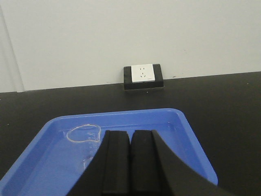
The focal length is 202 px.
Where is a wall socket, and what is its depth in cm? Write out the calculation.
Position in the image: (143, 73)
Edges: (131, 74), (153, 72)
Apparent span = √((153 − 131)² + (74 − 72)²) = 22 px
Actual span ≈ 8.6 cm
Distance from the camera = focal length × actual span ÷ apparent span = 202 × 8.6 ÷ 22 = 79.0 cm
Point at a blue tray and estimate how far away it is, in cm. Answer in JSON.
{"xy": [122, 114], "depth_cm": 50.1}
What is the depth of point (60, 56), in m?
0.804
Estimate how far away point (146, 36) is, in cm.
77.8
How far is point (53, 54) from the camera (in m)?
0.802
